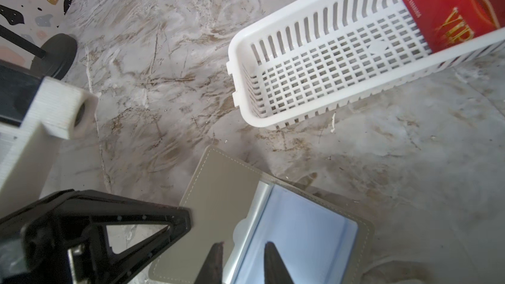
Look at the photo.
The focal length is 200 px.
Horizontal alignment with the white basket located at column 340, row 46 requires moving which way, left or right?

right

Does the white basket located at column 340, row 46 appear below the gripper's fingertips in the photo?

no

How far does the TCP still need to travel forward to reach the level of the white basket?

162 millimeters

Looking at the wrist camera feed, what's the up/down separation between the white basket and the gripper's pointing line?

75 millimeters up

